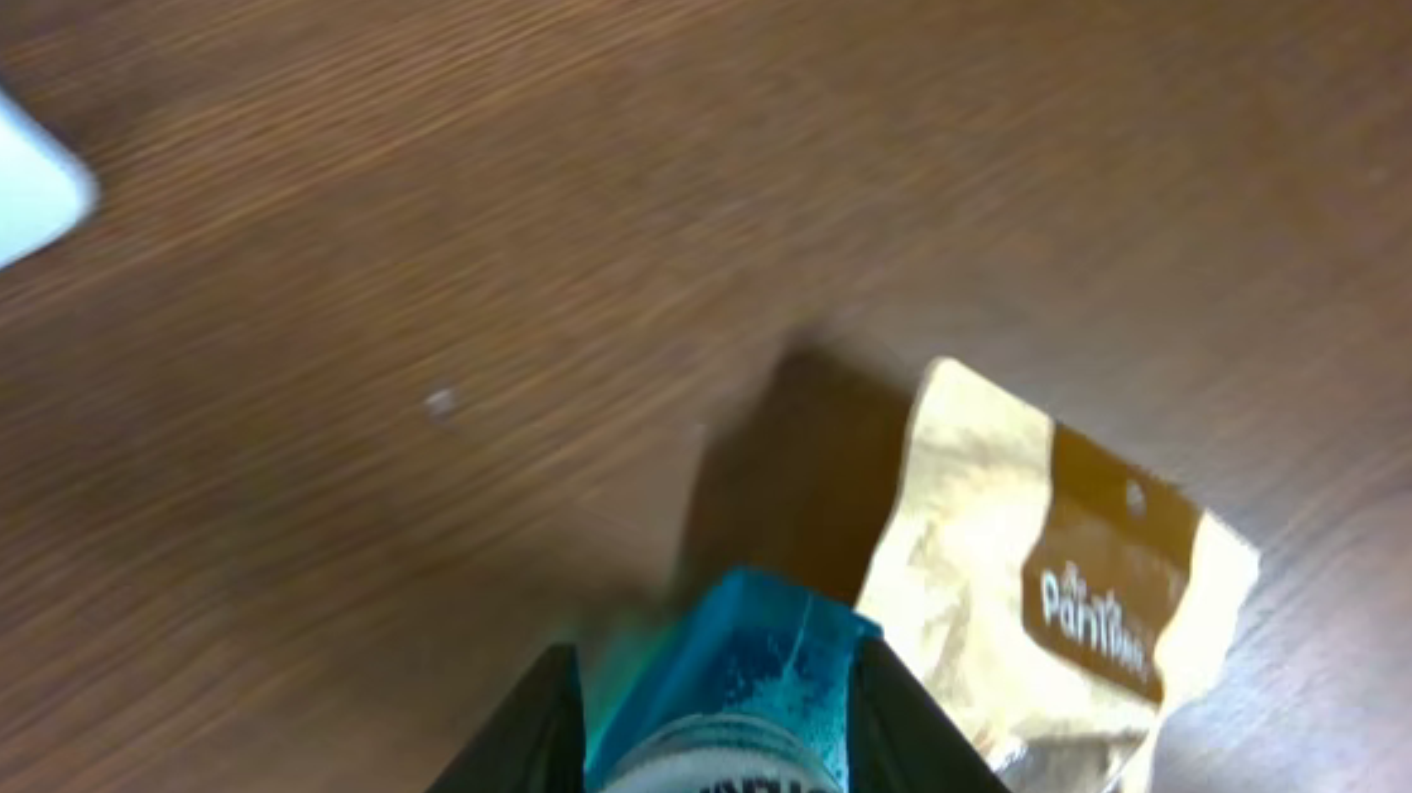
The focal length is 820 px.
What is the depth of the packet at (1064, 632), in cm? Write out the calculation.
Physical size ~ 10.6 cm
Edge pixels: (888, 530), (1183, 701)
Size in pixels = sqrt((1183 - 888)**2 + (701 - 530)**2) = 341 px
Depth = focal length * physical size / size in pixels = 820 * 10.6 / 341 = 25.5 cm
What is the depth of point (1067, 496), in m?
0.253
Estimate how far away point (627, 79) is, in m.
0.241
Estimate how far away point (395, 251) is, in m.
0.220
